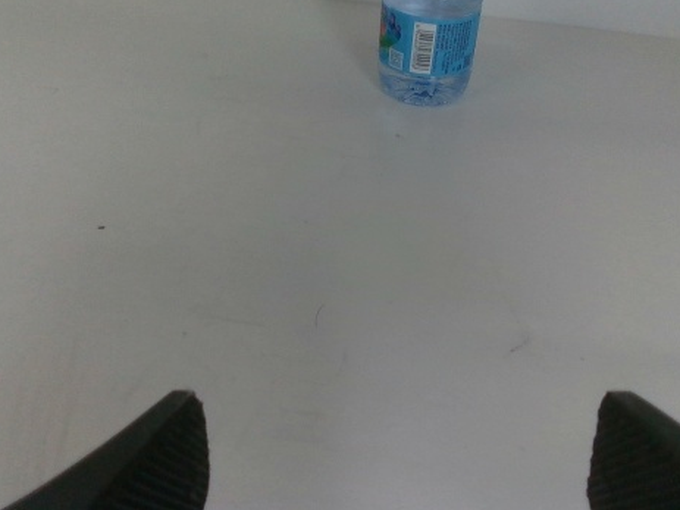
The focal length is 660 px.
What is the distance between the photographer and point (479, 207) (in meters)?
0.384

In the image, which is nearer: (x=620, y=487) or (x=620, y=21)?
(x=620, y=487)

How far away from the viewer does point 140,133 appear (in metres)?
0.423

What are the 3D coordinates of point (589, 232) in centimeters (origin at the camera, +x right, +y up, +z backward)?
(14.1, 1.2, -37.1)

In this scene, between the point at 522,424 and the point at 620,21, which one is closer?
the point at 522,424

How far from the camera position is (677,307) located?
32.8cm

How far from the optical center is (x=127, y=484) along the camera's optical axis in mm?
85

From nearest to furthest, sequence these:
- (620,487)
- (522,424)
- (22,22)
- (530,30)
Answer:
(620,487)
(522,424)
(22,22)
(530,30)

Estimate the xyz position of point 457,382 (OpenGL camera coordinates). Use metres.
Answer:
(0.051, -0.056, -0.288)

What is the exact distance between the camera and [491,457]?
26.1 cm

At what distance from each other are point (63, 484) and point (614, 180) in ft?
1.294

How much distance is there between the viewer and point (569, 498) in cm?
24.9

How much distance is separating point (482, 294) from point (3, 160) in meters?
0.282

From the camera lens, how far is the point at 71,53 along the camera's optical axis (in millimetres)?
497

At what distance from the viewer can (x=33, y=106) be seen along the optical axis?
0.440 metres

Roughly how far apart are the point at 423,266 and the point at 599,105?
0.237 metres

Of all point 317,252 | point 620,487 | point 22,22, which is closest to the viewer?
point 620,487

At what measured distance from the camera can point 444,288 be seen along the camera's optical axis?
1.087 ft

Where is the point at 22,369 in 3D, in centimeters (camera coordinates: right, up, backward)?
(-13.2, -4.8, -28.4)

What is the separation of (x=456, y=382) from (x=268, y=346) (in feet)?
0.278

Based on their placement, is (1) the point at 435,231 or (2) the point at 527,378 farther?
(1) the point at 435,231

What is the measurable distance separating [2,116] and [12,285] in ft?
0.521

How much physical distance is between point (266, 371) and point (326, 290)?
56mm
